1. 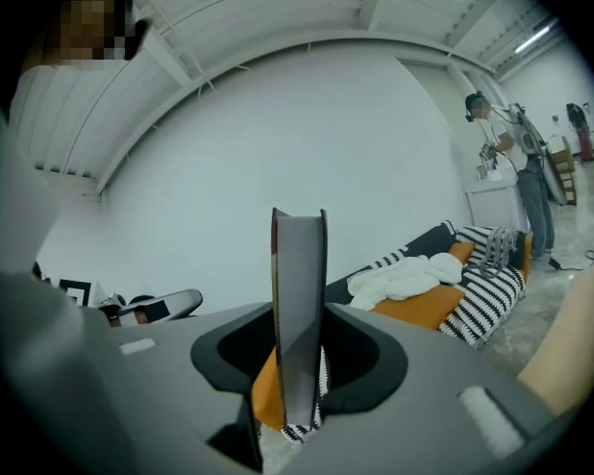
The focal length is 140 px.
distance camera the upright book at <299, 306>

3.5 inches.

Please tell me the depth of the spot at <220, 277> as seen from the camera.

39.4 inches.

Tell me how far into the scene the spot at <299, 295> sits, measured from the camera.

3.5 inches.

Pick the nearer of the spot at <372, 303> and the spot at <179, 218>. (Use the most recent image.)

The spot at <372, 303>.

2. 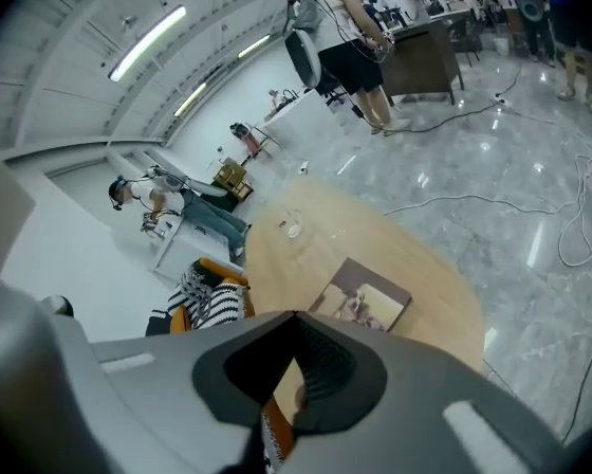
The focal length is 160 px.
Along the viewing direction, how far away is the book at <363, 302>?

11.3 inches.

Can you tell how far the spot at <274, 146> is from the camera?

140.1 inches.

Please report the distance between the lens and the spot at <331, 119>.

88.4 inches.

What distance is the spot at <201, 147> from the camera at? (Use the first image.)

37.3 inches.

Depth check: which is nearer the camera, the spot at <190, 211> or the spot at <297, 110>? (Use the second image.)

The spot at <190, 211>.

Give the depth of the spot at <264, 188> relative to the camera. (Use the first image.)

36.9 inches.

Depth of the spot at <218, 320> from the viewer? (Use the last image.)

29.4 inches.

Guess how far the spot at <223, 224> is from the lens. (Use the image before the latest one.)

38.3 inches.

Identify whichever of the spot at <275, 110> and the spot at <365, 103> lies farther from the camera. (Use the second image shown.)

The spot at <275, 110>.

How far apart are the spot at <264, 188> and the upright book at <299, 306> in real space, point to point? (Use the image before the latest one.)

37.3 inches.

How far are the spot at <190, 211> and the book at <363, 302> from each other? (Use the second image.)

64.6 inches.

